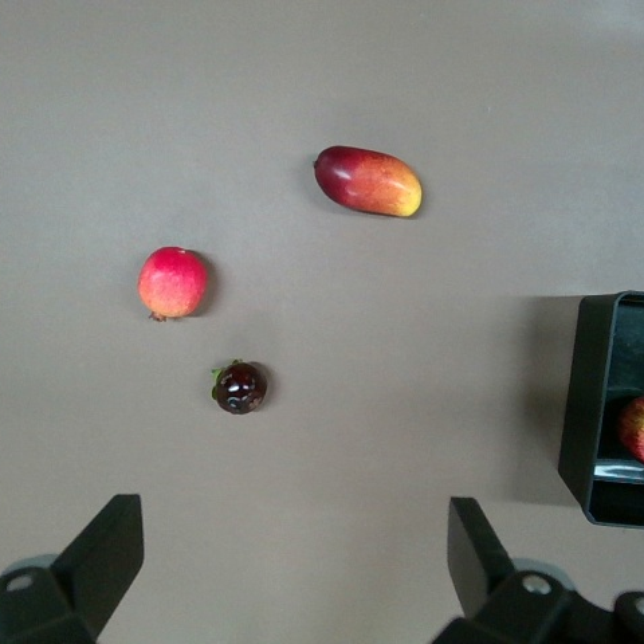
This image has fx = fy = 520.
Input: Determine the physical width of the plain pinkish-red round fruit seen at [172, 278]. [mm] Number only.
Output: 72
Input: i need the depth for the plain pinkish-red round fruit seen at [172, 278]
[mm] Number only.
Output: 562
